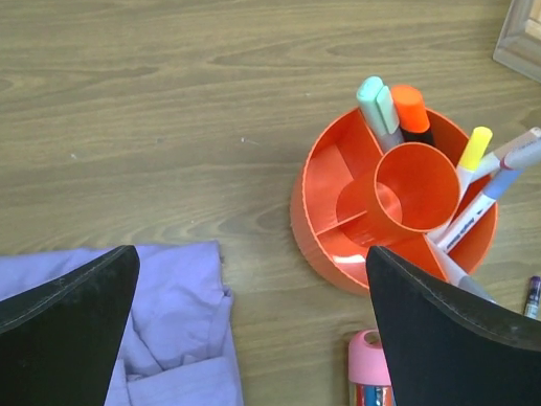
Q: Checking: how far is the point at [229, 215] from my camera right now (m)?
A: 0.378 m
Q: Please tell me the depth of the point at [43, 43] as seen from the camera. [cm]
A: 39.4 cm
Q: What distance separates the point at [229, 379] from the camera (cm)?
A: 30.5 cm
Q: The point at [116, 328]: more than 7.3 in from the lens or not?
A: No
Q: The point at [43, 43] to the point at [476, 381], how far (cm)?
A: 45.3 cm
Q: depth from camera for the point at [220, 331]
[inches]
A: 13.4 in
